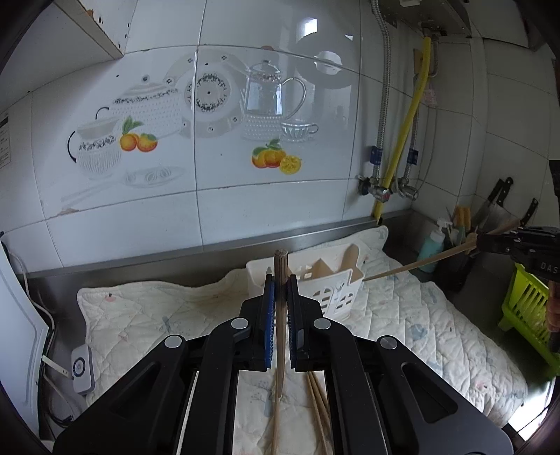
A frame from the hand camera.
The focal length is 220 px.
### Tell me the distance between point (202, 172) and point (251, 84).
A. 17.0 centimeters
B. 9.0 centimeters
A

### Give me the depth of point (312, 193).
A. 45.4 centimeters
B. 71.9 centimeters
A

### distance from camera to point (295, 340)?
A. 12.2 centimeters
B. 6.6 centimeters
B

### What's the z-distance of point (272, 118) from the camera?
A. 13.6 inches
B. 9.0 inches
A

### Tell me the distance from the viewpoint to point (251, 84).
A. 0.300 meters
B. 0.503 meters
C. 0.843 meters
A

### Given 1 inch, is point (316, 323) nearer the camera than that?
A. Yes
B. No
B

